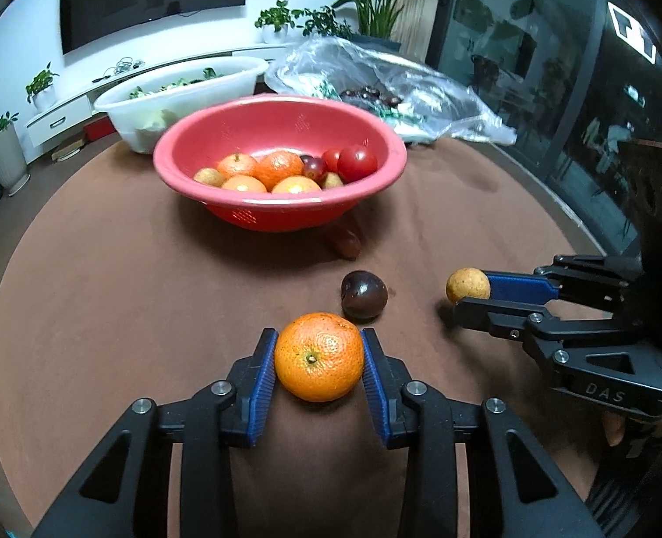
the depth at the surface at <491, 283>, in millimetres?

149 mm

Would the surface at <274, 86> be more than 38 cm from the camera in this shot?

No

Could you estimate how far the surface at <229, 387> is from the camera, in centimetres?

7.6 cm

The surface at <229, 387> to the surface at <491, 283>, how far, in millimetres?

155 mm

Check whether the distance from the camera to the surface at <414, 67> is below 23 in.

Yes

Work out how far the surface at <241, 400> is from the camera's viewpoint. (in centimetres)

7.4 cm

